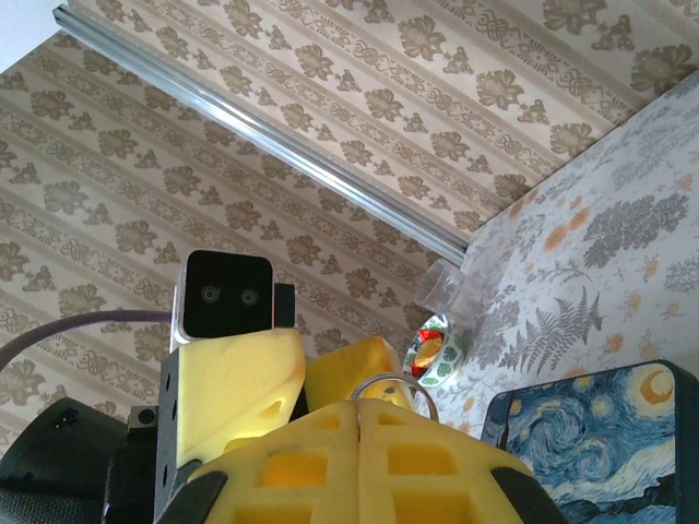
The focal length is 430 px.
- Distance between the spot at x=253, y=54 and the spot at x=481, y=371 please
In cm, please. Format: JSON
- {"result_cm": 65.1}
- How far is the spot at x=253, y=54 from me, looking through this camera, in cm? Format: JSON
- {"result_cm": 75.6}
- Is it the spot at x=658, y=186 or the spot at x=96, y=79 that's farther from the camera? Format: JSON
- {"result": "spot at x=96, y=79"}
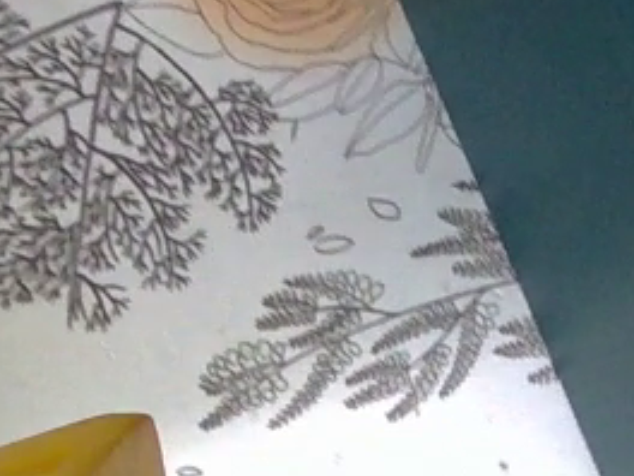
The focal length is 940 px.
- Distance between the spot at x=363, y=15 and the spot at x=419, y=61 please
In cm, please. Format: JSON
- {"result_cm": 1.2}
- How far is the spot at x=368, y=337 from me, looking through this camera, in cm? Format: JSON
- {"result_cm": 15.3}
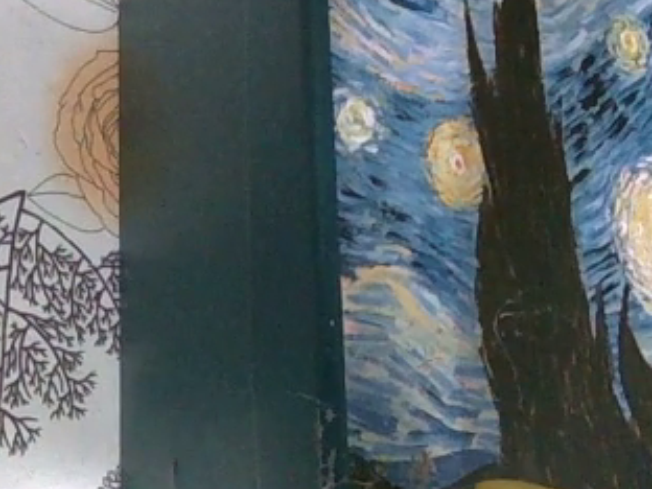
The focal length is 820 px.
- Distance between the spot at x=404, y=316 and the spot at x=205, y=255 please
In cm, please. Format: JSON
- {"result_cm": 3.5}
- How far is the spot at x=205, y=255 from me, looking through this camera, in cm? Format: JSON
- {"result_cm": 12.0}
